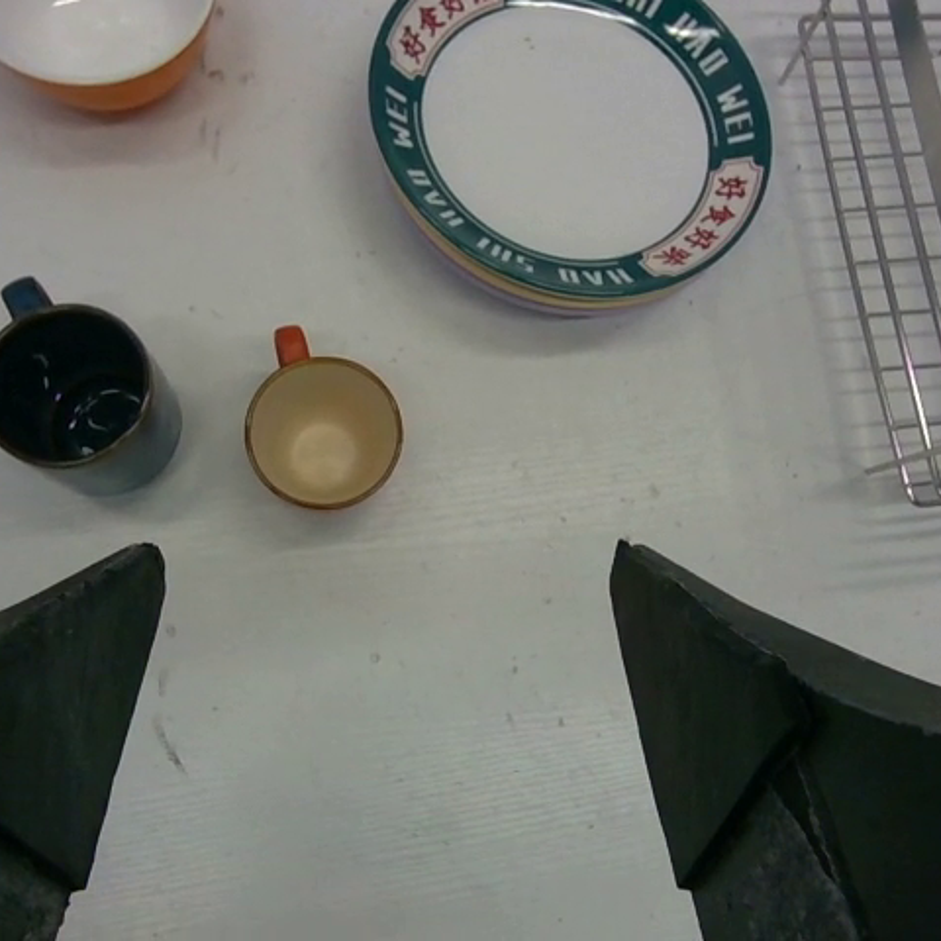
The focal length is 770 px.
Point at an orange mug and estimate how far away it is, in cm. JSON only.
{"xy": [322, 432], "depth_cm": 35.6}
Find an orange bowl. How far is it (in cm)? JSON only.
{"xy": [85, 38], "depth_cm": 39.0}
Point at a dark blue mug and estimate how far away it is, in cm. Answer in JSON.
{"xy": [77, 400], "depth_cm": 34.3}
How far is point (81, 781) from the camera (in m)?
0.117
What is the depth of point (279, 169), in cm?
39.3
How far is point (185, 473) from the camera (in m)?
0.357
